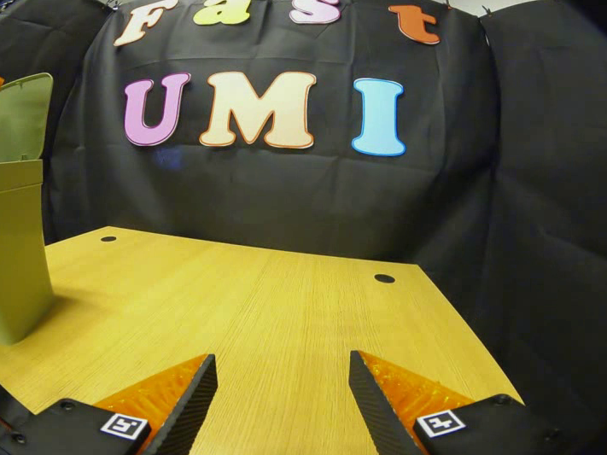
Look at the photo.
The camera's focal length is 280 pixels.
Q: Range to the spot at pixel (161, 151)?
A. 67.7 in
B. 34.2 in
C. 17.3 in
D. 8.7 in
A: B.
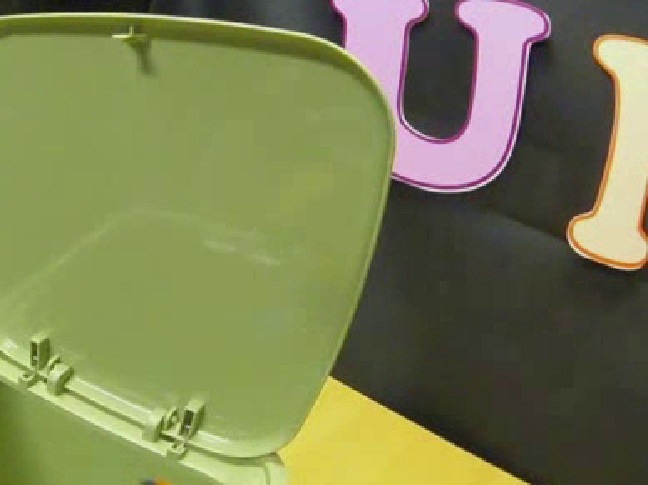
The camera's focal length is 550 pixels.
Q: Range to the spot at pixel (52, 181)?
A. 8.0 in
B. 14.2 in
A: A.
